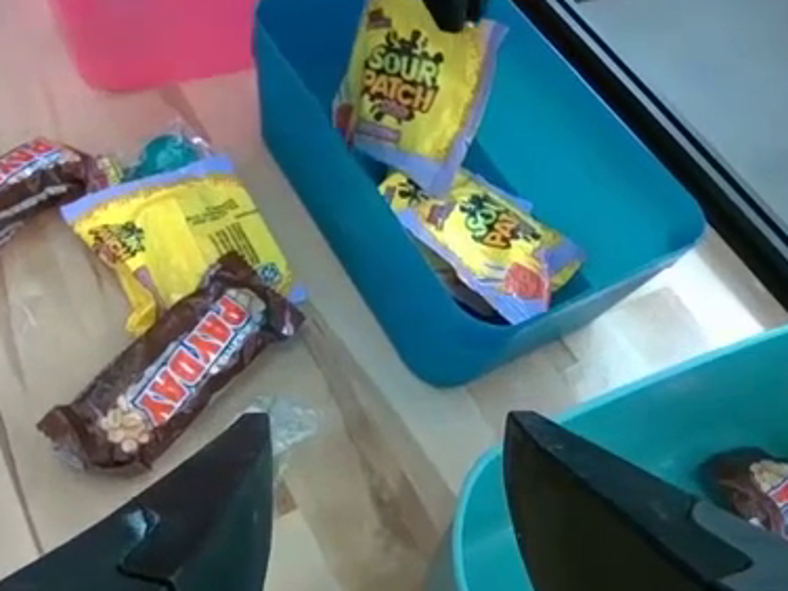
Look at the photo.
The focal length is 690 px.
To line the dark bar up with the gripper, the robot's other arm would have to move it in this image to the left.
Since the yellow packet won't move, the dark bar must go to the left in the image to meet it.
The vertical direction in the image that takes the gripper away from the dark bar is up.
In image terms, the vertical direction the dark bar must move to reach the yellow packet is up.
